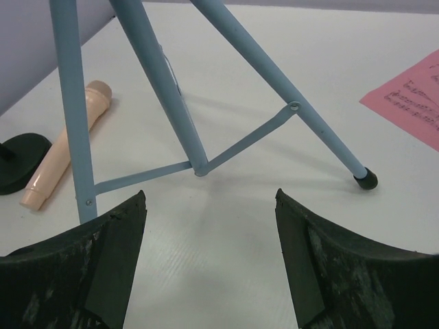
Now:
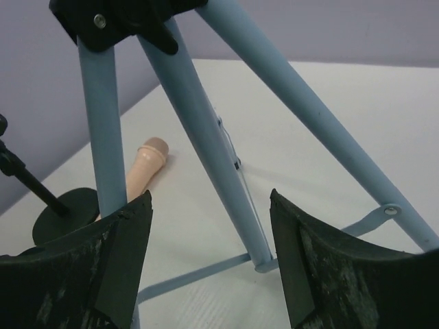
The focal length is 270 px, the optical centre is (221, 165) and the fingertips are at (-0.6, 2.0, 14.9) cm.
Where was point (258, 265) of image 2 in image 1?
[197, 169]
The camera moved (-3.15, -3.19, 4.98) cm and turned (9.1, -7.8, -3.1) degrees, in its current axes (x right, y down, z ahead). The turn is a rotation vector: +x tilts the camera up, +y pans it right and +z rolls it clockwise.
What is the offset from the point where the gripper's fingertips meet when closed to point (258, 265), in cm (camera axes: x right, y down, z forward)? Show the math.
Match in image 1: (197, 169)
Lens distortion: small
With the camera's turn undone = (197, 169) rotated by (-9.1, 7.8, 3.1) degrees = (232, 212)
Shift in y = 212 - 265 = -53 px
Pixels from centre = 212 - 165 = 47 px
Depth = (focal length × move down - pixels from centre × move ahead) / shift = (270 × (-3.19) - 47 × 4.98) / (-53) = (-861.3 - 234.06) / (-53) = -1095.36 / (-53) = 20.7 cm
Right of the camera = (x - centre x) × depth / focal length = (258 - 221) × 20.7 / 270 = 2.8 cm
Down from the camera = (y - centre y) × depth / focal length = (265 - 165) × 20.7 / 270 = 7.7 cm
Offset = (right, down, depth) - fingertips = (2.8, 7.7, 20.7) - (-0.6, 2.0, 14.9) = (3.4, 5.7, 5.8) cm
Would closing now pinch that exact spot? no
